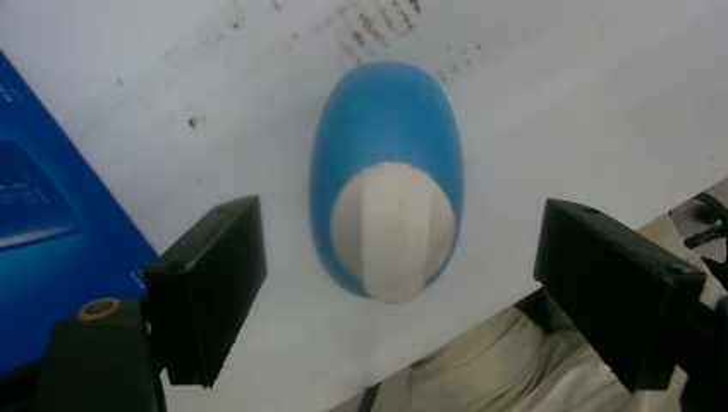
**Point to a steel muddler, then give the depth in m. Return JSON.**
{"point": null, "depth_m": null}

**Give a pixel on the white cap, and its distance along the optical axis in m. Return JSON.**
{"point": [394, 230], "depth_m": 0.091}

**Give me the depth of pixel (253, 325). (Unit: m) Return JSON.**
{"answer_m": 0.307}

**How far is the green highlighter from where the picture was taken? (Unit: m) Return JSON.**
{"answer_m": null}

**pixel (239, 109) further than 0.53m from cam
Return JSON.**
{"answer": false}

